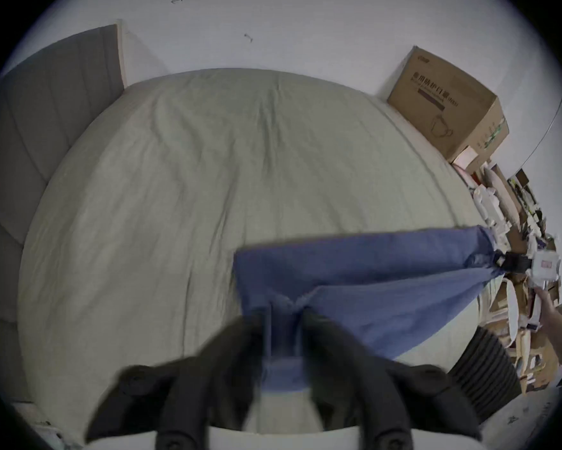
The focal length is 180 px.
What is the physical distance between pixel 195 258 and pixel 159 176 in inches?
5.81

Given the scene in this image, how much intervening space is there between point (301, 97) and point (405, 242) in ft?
1.714

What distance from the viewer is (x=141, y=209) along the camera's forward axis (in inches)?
7.63

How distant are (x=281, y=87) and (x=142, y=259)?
64.0cm

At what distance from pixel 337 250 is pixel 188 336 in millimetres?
176

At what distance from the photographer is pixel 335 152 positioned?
335 millimetres

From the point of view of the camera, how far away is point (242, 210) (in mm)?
221

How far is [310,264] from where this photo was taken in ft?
0.569

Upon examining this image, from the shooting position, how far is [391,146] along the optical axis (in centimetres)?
44.0

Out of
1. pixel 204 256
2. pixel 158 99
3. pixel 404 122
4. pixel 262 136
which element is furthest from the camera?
pixel 404 122

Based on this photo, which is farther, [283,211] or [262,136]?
[262,136]

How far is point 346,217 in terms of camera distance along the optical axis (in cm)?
24.9

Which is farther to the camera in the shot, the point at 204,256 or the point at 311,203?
the point at 311,203

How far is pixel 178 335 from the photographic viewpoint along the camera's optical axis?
0.134 m

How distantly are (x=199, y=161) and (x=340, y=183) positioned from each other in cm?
22.6

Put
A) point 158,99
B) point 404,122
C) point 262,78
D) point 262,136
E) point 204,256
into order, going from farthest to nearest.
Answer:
point 404,122
point 262,78
point 158,99
point 262,136
point 204,256

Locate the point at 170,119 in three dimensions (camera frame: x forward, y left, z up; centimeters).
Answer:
(31.0, 24.3, 23.5)

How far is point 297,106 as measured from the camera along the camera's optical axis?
16.86 inches

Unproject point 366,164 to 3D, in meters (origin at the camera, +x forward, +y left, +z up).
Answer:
(0.339, -0.178, 0.126)

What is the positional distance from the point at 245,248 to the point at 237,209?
0.053 m

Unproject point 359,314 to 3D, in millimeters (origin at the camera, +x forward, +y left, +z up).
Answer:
(149, -75, -84)

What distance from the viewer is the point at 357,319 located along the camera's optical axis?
14.7 cm

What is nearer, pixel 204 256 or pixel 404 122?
pixel 204 256
